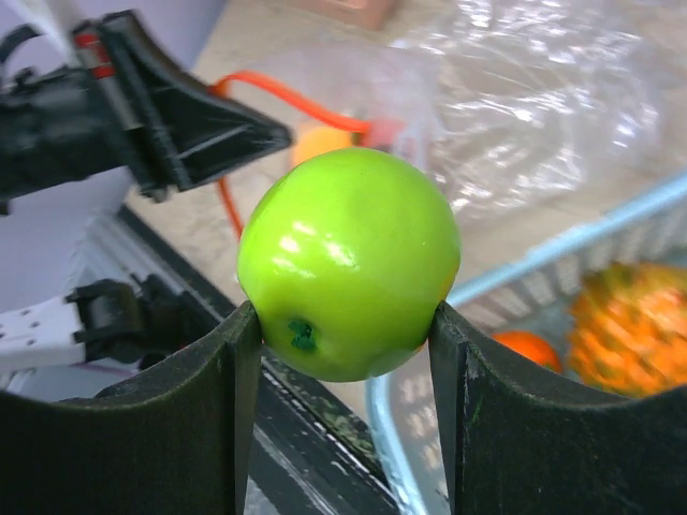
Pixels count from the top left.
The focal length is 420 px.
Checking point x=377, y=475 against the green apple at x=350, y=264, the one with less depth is the green apple at x=350, y=264.
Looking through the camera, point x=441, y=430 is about 4.7 in away.
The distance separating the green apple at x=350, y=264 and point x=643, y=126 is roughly 15.2 in.
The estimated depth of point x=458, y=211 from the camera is 17.2 in.
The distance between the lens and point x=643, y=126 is 14.6 in.
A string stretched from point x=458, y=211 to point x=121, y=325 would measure 15.0 in.
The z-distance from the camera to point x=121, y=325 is 17.9 in.
